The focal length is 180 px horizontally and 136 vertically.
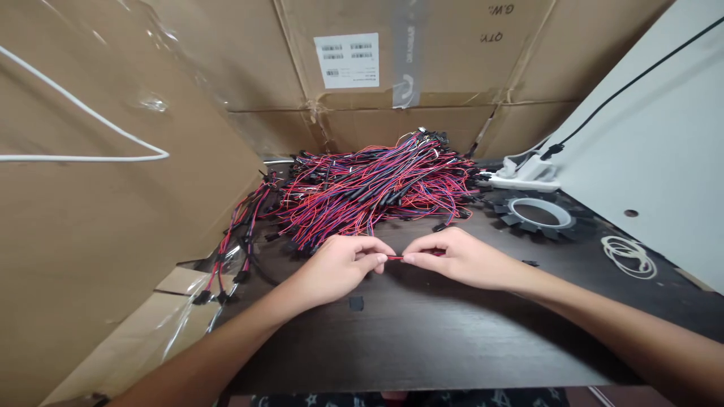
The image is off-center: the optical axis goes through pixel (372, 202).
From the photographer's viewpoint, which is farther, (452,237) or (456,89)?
(456,89)

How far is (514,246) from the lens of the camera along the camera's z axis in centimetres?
27.6

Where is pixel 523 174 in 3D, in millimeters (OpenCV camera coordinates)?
(307, -76, 362)

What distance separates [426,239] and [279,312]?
163 millimetres

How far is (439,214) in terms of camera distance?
1.101 feet

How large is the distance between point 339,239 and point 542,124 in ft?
1.678

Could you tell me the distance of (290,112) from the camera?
385 millimetres

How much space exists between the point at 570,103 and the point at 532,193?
0.232 meters

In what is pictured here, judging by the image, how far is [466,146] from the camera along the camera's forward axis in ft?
1.399

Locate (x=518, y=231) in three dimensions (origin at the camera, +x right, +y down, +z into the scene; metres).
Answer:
(0.245, 0.064, 0.298)

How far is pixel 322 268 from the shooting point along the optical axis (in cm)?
16.7

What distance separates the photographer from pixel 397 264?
257 millimetres

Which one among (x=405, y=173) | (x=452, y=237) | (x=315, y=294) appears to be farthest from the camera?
(x=405, y=173)

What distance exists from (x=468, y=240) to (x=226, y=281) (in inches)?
12.91

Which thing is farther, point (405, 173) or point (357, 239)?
point (405, 173)

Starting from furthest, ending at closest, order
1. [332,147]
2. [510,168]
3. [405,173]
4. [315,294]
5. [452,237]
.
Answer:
[332,147]
[510,168]
[405,173]
[452,237]
[315,294]

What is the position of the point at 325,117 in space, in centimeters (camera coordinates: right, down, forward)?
(-9.9, -24.4, 38.2)

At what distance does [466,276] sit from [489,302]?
97mm

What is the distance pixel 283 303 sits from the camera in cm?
15.1

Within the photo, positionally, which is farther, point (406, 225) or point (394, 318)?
point (406, 225)

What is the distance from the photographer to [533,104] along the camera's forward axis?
0.331 m

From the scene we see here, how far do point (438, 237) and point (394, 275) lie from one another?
0.105 meters

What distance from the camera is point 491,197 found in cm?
34.5
